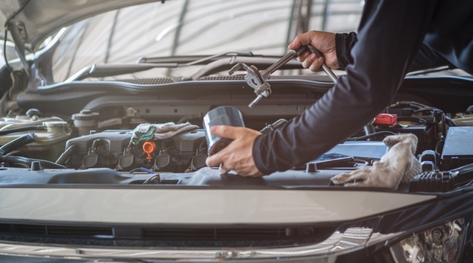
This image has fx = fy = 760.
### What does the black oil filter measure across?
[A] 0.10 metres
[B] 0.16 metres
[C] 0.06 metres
[A] 0.10 metres

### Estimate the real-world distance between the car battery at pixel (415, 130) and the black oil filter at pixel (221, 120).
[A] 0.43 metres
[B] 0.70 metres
[B] 0.70 metres

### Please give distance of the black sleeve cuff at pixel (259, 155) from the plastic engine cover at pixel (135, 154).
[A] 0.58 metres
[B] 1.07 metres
[A] 0.58 metres

